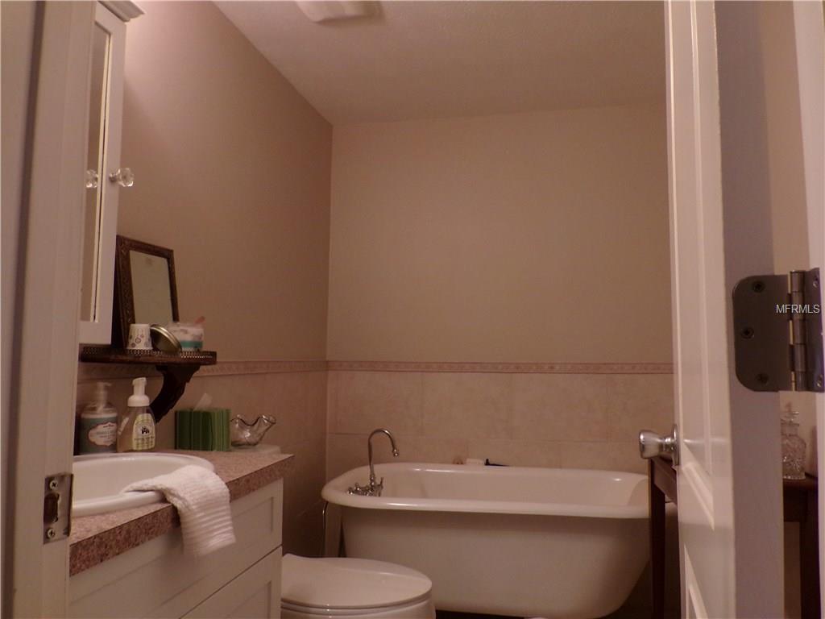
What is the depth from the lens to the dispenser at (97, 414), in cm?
136.7
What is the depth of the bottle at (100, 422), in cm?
136.7
